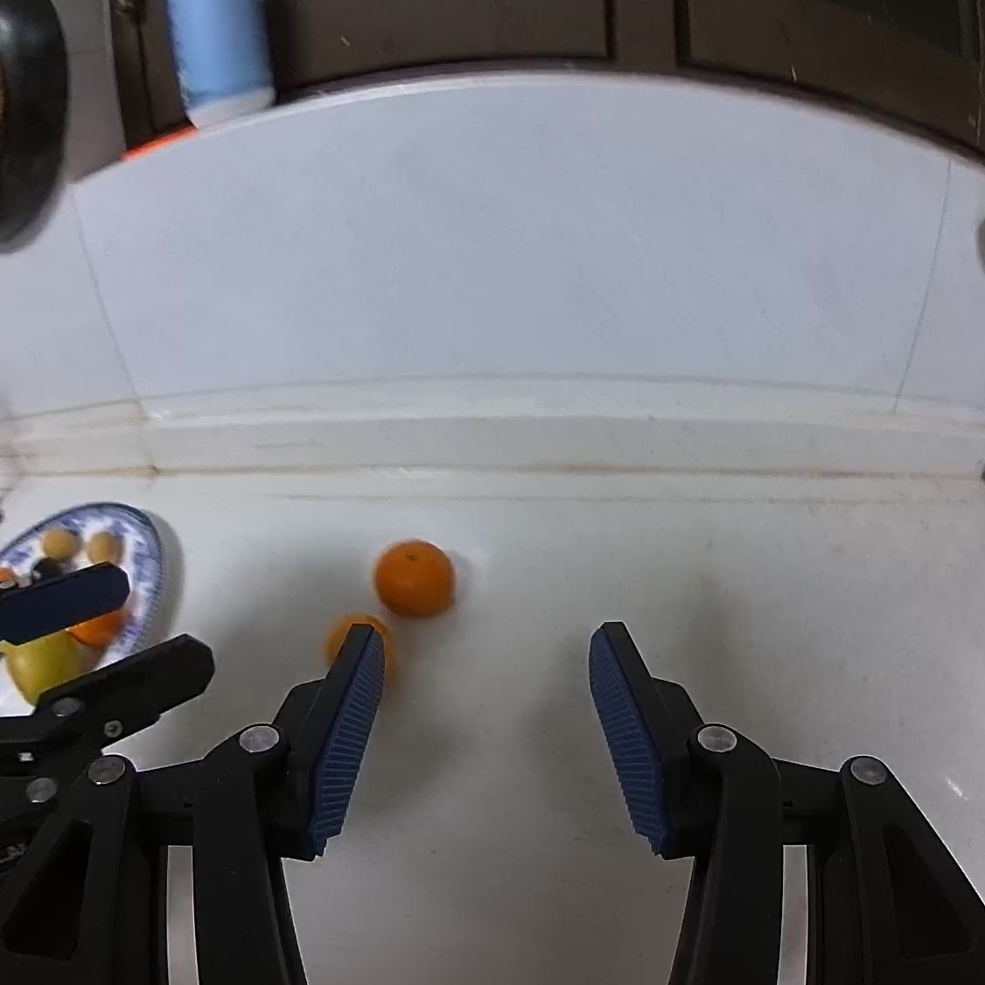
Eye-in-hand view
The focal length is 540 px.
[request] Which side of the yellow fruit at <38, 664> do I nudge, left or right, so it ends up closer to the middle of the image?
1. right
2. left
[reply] 2
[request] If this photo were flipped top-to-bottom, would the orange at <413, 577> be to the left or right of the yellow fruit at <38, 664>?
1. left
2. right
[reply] 2
